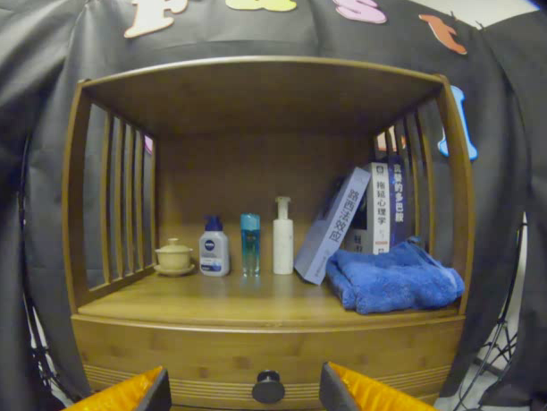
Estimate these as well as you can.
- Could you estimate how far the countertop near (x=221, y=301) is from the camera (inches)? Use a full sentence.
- From the viewpoint of this photo, the countertop near (x=221, y=301) is 17.3 inches away.
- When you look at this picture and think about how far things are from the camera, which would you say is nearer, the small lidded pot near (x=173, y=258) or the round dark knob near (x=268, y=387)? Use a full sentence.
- Between the small lidded pot near (x=173, y=258) and the round dark knob near (x=268, y=387), the lens is nearest to the round dark knob.
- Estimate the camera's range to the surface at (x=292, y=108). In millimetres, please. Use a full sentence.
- The range from the camera to the surface at (x=292, y=108) is 612 millimetres.
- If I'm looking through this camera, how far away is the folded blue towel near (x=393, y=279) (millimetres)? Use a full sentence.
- Seen from the camera, the folded blue towel near (x=393, y=279) lies at a depth of 355 millimetres.
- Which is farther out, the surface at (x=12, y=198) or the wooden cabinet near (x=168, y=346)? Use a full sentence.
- Given the surface at (x=12, y=198) and the wooden cabinet near (x=168, y=346), the farther one from the lens is the surface at (x=12, y=198).
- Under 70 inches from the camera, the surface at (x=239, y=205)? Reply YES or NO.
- YES
